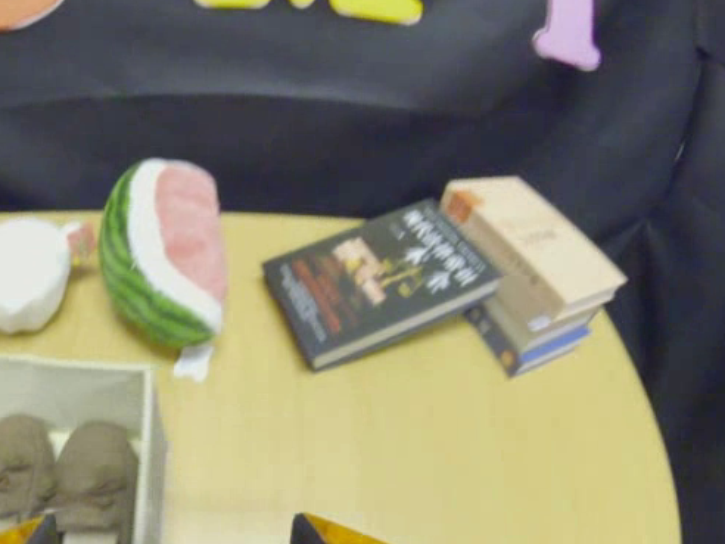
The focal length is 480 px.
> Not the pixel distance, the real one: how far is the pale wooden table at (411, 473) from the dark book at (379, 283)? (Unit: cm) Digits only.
25
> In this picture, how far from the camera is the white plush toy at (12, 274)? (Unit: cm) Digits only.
41
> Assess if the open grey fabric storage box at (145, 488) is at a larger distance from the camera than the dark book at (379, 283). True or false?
False.
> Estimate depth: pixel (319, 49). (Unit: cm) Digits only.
68
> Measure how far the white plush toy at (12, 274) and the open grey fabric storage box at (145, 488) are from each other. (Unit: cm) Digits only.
34
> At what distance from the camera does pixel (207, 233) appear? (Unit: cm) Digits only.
52
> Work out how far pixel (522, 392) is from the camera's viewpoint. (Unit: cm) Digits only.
60
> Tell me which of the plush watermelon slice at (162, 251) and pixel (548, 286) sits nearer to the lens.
plush watermelon slice at (162, 251)
